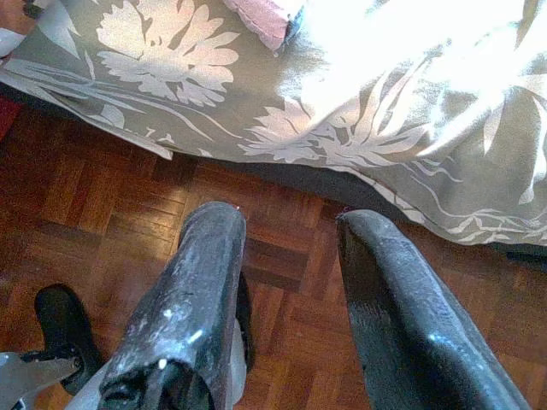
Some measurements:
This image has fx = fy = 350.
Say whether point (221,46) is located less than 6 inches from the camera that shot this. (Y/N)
N
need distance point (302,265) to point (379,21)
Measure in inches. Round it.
I get 20 inches.
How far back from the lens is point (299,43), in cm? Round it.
Point (299,43) sits about 24 centimeters away.
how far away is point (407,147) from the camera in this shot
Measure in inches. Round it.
It's roughly 11 inches from the lens.
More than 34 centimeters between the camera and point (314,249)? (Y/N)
Y
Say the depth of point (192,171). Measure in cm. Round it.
The camera is 66 centimeters from point (192,171).
